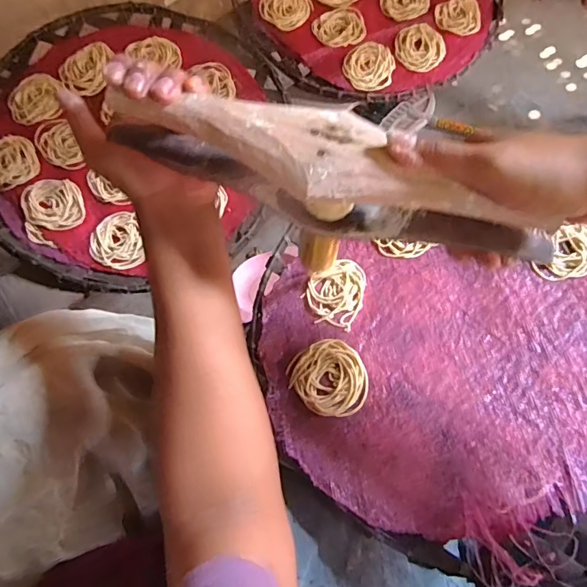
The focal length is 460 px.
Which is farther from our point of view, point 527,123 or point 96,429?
point 527,123

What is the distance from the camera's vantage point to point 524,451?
0.366 meters

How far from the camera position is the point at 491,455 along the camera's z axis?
0.367 m

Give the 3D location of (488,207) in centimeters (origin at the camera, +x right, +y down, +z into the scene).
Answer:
(11.6, -5.1, 26.8)

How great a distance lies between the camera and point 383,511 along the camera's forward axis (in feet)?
1.170

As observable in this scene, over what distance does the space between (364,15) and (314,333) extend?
1.637 ft

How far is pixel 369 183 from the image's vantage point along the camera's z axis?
0.276 metres

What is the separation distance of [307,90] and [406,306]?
0.360m

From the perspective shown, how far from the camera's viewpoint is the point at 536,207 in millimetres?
252

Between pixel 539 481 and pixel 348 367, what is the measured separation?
0.174m

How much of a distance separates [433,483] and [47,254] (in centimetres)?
47.9

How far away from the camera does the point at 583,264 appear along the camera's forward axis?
1.406 feet

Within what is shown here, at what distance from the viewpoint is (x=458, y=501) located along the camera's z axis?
1.167 ft

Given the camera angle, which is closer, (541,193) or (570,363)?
(541,193)

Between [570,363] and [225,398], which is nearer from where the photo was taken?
[225,398]

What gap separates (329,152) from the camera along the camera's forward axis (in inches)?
10.96

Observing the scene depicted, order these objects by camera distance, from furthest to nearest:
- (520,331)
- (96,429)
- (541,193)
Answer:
(96,429)
(520,331)
(541,193)

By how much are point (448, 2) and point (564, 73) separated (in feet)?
1.820

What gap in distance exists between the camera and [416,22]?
2.146ft

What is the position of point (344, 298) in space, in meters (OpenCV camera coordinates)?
(0.051, 0.005, 0.448)

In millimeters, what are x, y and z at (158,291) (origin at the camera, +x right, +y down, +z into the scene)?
(-95, -1, 337)

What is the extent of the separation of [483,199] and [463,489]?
0.230 meters

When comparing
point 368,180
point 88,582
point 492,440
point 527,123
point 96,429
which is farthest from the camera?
point 527,123
